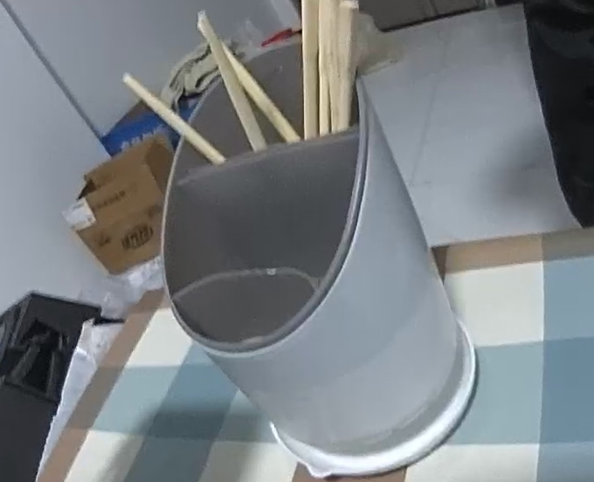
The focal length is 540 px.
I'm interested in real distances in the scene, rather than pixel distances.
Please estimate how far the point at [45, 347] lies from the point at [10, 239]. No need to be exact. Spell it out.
one thousand one hundred twenty-two millimetres
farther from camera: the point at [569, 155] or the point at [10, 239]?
the point at [10, 239]
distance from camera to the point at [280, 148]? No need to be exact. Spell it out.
two hundred twenty millimetres
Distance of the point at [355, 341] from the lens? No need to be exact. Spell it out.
one hundred ninety-six millimetres
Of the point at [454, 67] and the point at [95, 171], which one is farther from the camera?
the point at [454, 67]
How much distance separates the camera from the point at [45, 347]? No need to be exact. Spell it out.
one hundred seventy-one millimetres
